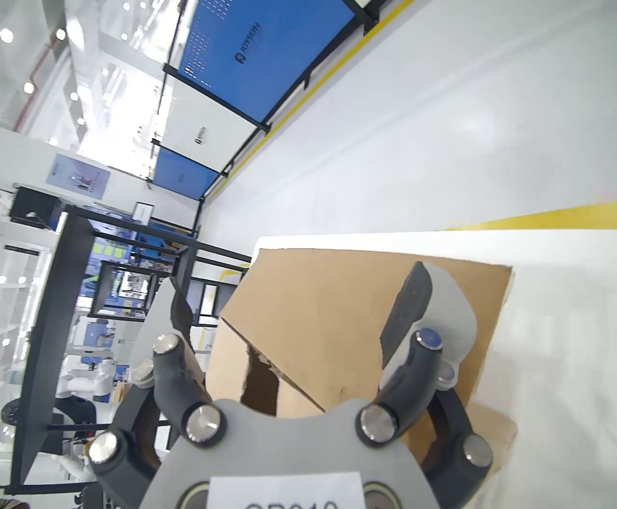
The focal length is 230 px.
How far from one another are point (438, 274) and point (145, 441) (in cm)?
11.2

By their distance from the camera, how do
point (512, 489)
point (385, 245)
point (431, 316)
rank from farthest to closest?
1. point (385, 245)
2. point (512, 489)
3. point (431, 316)

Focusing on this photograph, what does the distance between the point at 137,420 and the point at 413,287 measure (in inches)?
4.08

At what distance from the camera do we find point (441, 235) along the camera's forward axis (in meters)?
0.266

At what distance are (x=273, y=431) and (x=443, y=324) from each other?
0.201 ft

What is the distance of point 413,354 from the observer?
7.1 cm

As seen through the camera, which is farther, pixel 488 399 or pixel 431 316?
pixel 488 399

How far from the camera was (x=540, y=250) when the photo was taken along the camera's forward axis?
0.611 ft

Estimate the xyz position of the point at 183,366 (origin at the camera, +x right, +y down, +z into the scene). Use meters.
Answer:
(-0.037, 0.036, 0.073)

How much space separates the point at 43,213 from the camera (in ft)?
9.045

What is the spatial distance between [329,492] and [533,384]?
0.738 ft

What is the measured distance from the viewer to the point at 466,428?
6.8 centimetres

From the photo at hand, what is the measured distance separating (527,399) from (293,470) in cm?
22.9

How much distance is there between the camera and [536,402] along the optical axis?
164 mm

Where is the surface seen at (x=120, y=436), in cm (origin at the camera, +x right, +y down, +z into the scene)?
(-5.0, 5.2, 6.1)

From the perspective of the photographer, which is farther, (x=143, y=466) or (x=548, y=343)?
(x=548, y=343)

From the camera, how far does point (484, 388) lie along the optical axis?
0.195 m

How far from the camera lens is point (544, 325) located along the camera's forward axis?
6.78 inches

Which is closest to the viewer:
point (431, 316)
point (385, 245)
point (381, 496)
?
point (381, 496)

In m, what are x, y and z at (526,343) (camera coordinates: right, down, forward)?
(0.187, 0.076, 0.179)

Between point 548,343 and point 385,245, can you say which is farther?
point 385,245

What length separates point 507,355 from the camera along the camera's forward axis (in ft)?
0.615

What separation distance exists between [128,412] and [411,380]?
0.086 meters
